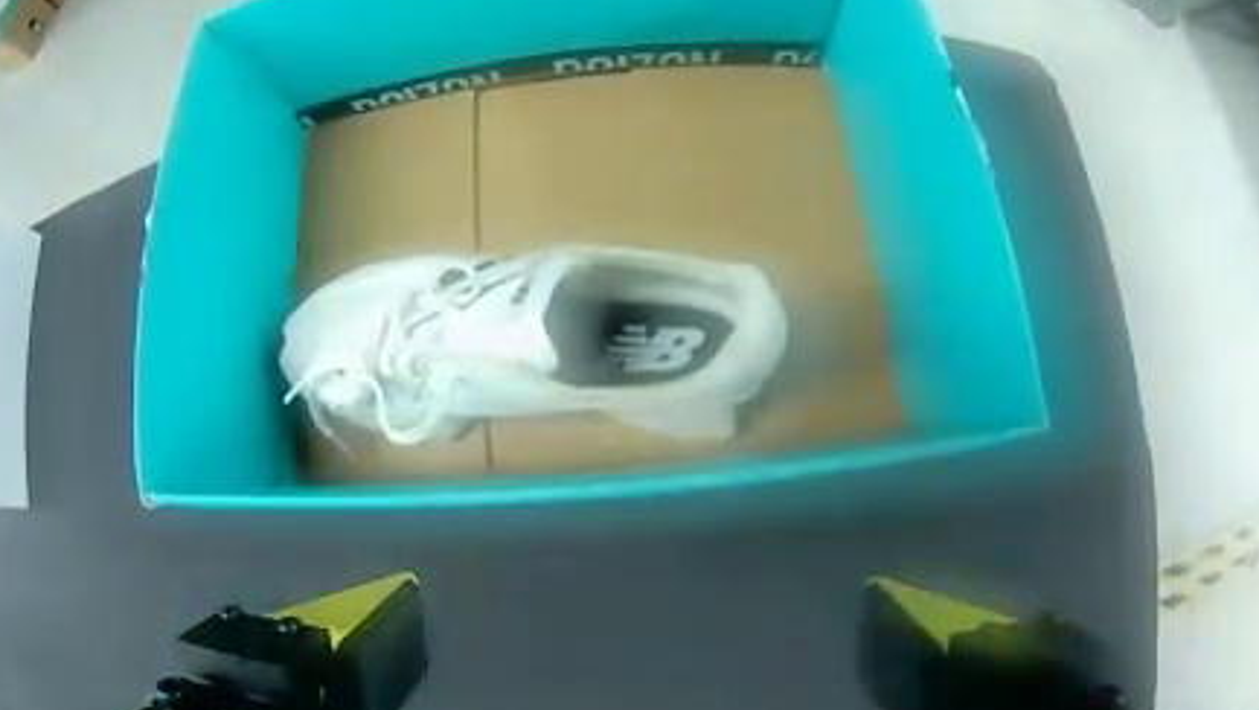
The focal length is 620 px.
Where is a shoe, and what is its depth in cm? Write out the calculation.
Pixel: (414, 350)
Edge pixels: (531, 254), (535, 414)
Span in the image = sqrt((535 - 531)**2 + (414 - 254)**2) = 160 px
True span ~ 7.1 cm
Distance from the camera = focal length * true span / span in the image = 620 * 7.1 / 160 = 27.5 cm
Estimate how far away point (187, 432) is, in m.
0.249
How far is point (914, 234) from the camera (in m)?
0.312
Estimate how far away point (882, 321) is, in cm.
37.0
